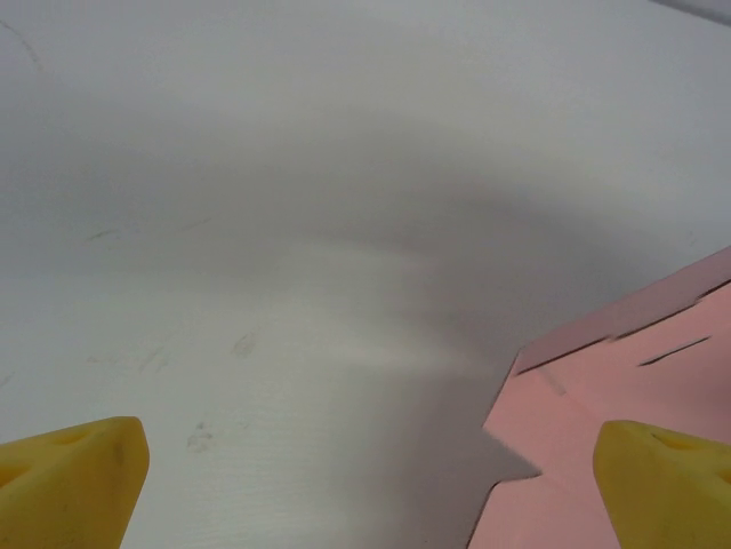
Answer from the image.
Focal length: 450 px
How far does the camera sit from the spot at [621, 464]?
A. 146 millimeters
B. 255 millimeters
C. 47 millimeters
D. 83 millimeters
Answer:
D
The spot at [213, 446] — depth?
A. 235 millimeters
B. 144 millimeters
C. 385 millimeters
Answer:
A
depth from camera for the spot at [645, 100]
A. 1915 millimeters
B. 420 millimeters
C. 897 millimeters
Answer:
B
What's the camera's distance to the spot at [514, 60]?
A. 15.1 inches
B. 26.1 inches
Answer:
A
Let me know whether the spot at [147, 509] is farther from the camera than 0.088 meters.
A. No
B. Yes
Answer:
B
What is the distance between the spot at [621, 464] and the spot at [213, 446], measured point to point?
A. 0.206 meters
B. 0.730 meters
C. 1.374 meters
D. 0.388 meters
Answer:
A
